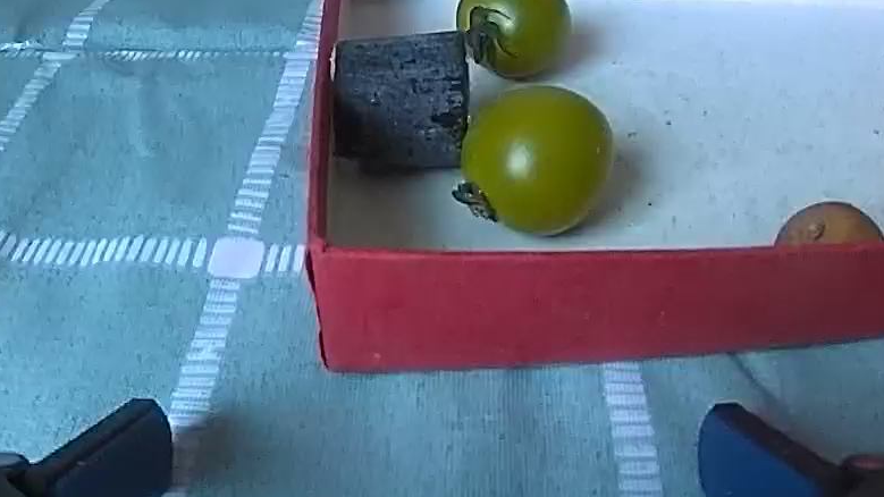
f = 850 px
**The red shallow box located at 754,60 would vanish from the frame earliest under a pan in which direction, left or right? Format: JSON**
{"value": "left"}

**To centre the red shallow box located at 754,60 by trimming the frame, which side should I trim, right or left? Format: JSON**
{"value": "left"}

